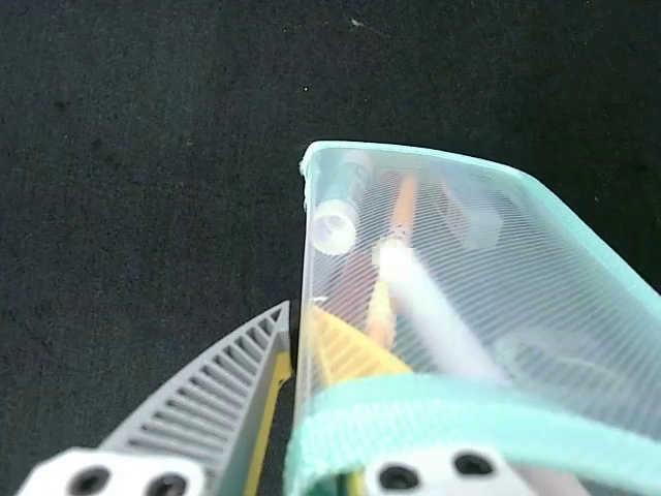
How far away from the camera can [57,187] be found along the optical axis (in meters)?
0.23

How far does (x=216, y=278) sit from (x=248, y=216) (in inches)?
1.40

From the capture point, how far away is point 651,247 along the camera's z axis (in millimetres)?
240

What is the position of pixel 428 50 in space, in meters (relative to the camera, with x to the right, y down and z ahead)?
(0.053, -0.093, 0.230)

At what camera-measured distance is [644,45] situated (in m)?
0.23

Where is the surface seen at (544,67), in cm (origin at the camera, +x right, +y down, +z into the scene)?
(11.0, -8.5, 23.1)

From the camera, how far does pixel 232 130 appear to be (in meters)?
0.23

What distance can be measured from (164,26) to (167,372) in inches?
6.74

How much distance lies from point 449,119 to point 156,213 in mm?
153

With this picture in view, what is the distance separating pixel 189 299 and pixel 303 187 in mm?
81

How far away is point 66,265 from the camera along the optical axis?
23.7 centimetres

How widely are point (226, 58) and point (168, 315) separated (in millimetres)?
131

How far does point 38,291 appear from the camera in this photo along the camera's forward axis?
238mm

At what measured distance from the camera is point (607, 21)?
0.23 meters

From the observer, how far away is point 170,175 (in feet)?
0.77

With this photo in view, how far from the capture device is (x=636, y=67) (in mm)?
232

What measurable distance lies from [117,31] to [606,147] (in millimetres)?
247

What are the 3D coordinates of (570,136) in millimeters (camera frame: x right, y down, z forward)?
(124, -52, 234)
